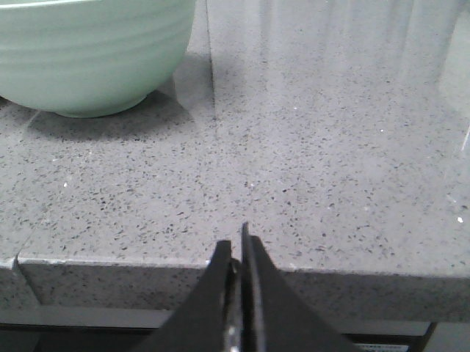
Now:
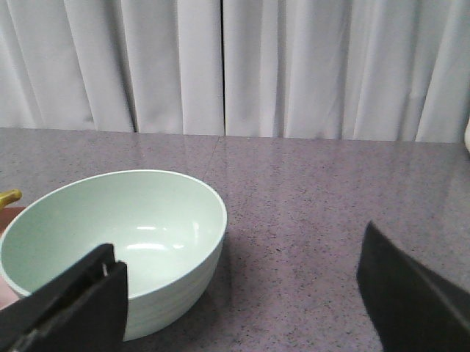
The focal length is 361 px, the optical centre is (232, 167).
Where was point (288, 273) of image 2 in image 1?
[277, 75]
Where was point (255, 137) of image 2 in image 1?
out of view
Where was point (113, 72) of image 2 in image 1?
out of view
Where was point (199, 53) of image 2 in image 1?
out of view
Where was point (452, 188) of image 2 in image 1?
[458, 16]
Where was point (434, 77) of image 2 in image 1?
out of view
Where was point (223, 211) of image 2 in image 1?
out of view
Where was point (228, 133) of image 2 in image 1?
out of view
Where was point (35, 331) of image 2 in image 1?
on the gripper
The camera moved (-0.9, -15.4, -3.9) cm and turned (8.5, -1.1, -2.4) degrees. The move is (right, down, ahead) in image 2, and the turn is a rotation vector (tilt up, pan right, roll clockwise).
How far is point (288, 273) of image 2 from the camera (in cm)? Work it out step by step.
Same point in image 1: (277, 75)
Lens distortion: small
With the camera's turn undone = (277, 75) rotated by (-8.5, 1.1, 2.4) degrees = (285, 132)
Shift in y = 132 - 273 = -141 px
Pixels from centre = 132 - 167 = -35 px
Depth = (focal length · move down - pixels from centre · move ahead) / shift = (361 · (-15.4) - (-35) · (-3.9)) / (-141) = (-5559.4 - 136.5) / (-141) = -5695.9 / (-141) = 40.4 cm
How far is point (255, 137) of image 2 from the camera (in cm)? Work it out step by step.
Same point in image 1: out of view, so can't triangulate
Depth ≈ 75.7 cm
